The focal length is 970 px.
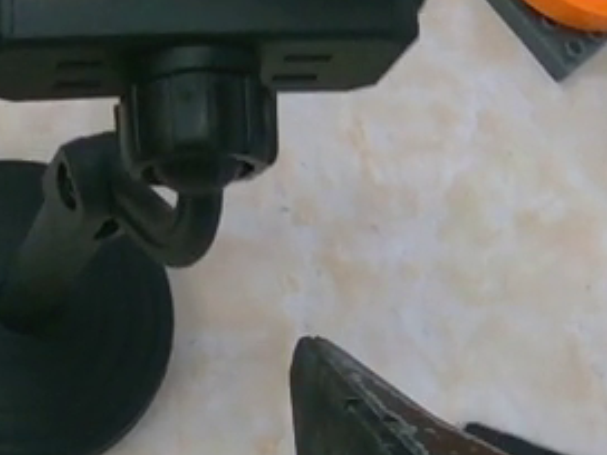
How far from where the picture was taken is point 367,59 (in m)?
0.16

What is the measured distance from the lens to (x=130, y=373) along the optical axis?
332 mm

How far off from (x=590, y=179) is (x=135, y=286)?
22.0 centimetres

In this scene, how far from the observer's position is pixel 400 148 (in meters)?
0.42

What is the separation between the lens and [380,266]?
39.7 centimetres

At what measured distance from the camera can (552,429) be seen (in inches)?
16.03

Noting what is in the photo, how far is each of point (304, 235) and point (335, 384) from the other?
0.26 meters

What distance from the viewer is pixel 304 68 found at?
161mm

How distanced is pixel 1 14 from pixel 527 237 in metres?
0.32

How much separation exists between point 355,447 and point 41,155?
0.871ft

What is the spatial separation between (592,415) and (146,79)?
12.47 inches

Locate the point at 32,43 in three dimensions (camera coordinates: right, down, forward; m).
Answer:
(-0.041, -0.028, 0.140)

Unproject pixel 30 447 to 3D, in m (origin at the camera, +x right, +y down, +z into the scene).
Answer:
(-0.091, 0.073, 0.311)

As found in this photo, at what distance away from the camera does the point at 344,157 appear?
40.6 cm

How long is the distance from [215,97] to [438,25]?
0.32m

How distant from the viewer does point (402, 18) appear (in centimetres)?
15.7

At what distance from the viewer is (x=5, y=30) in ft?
0.46

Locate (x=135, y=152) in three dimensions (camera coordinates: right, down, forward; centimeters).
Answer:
(-2.7, -1.2, 15.3)
